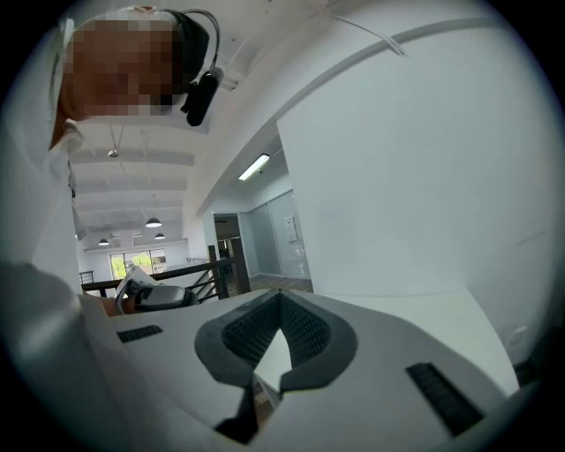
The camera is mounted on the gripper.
Point 253,140 has a depth from the camera of 1.24 m.
Seen from the camera, point 229,203 lies at a depth of 4.64 m.
Along the camera's viewing axis, point 169,214 is 6.08 m out.
Point 299,261 lies at roughly 3.70 m from the camera.
